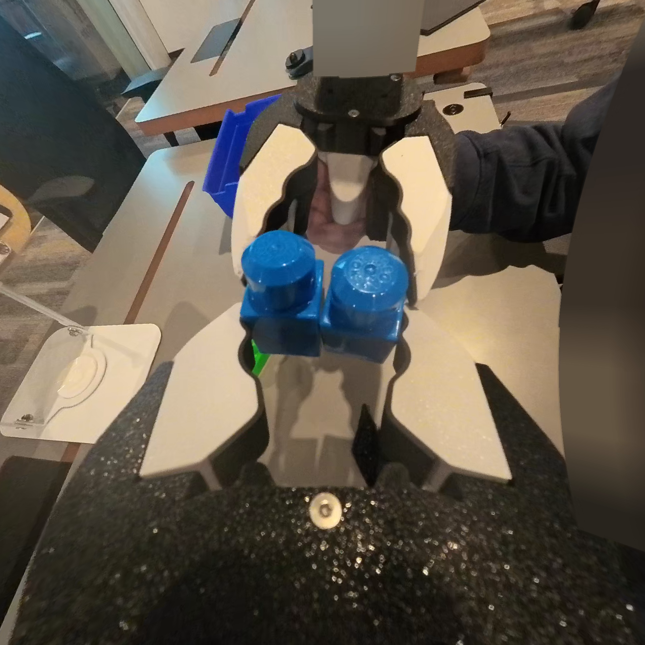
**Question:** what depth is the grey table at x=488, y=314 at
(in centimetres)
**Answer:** I'd say 31 cm.

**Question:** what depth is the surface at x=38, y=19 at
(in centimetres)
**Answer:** I'd say 248 cm.

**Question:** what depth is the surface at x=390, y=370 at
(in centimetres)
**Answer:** I'd say 31 cm.

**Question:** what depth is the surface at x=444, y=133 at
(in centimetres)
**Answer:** I'd say 14 cm.

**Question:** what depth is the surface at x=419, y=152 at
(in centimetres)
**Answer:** I'd say 14 cm.

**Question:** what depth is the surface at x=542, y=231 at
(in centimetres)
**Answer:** I'd say 30 cm.

